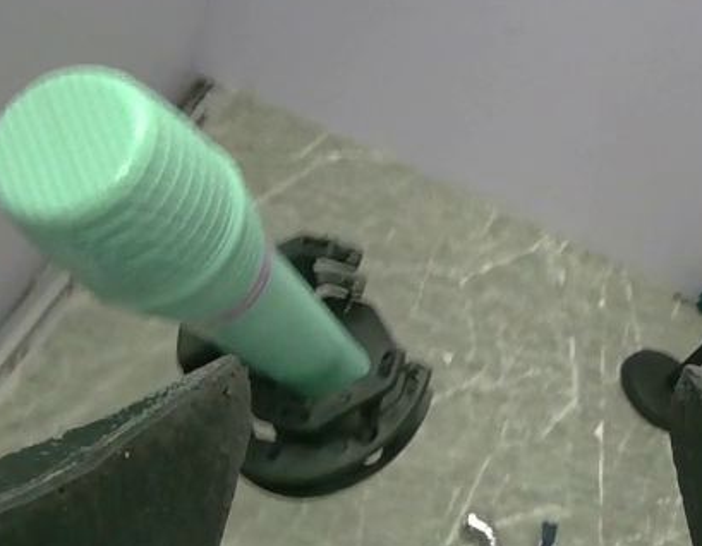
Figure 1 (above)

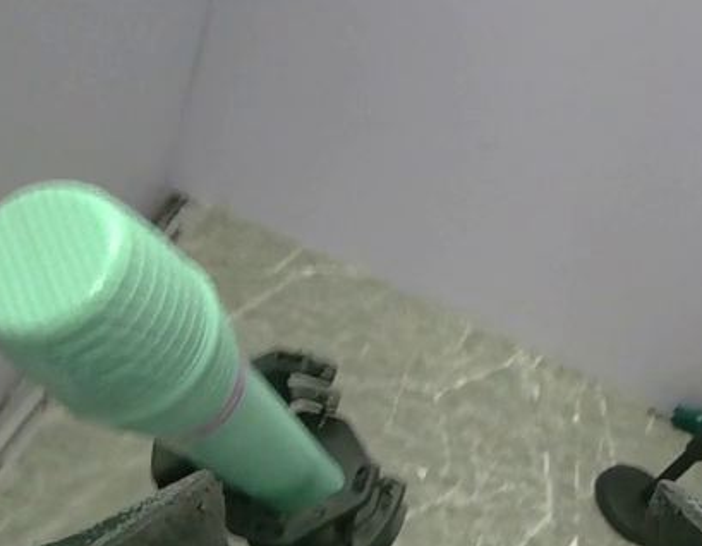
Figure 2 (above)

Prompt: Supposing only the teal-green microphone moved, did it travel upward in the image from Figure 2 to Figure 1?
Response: Yes.

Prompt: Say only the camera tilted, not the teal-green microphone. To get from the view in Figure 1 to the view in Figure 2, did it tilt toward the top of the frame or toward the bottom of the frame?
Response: Toward the top of the frame.

